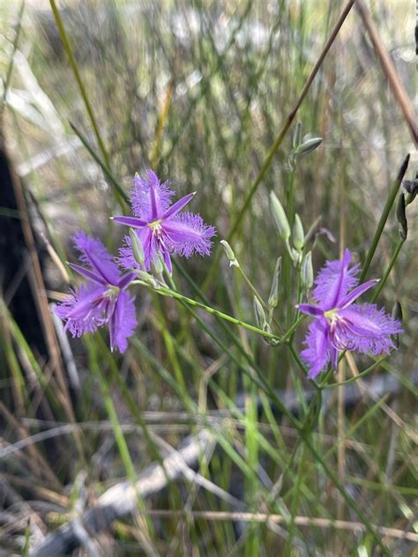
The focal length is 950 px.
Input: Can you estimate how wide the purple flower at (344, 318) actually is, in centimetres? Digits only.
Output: 3.0
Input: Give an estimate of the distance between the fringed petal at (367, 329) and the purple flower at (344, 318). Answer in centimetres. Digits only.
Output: 0.6
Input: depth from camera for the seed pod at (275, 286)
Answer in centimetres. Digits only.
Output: 24.8
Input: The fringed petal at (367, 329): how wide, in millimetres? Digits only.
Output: 12
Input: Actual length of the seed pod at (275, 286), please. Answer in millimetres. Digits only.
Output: 14
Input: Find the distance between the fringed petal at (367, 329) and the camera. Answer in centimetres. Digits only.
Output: 23.7
